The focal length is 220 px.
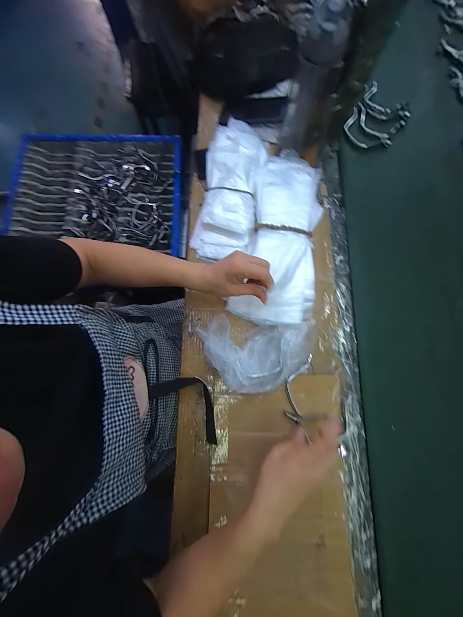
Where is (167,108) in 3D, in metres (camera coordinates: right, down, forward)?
(-0.259, -0.807, 0.887)

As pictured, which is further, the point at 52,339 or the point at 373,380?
the point at 373,380

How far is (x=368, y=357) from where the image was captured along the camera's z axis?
0.61 meters

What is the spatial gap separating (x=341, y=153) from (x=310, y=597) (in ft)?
2.88

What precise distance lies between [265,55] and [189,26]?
0.990 ft

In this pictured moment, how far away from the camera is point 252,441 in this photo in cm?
40.8

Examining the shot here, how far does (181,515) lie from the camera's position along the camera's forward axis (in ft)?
1.24

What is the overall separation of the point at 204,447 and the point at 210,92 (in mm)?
860

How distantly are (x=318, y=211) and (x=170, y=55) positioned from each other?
2.556ft

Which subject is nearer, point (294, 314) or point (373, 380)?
point (294, 314)

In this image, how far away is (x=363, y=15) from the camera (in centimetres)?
34.8

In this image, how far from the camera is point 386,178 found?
0.53 metres

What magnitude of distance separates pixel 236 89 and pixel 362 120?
1.078 feet

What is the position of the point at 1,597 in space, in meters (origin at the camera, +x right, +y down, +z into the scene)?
(-0.146, 0.183, 0.140)

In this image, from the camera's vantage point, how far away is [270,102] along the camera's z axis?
1.778ft

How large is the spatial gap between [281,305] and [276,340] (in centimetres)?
6.9

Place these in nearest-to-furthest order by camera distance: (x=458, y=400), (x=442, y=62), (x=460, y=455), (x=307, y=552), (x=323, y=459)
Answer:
(x=323, y=459)
(x=307, y=552)
(x=460, y=455)
(x=458, y=400)
(x=442, y=62)

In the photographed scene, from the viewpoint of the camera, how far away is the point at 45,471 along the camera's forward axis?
211 mm

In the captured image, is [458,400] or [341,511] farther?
[458,400]

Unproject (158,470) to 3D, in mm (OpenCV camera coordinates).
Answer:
(-144, 318, 432)

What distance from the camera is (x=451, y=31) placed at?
598mm

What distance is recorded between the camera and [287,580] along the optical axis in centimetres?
36.4

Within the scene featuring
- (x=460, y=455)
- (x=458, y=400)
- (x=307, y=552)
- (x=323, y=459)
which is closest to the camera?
(x=323, y=459)
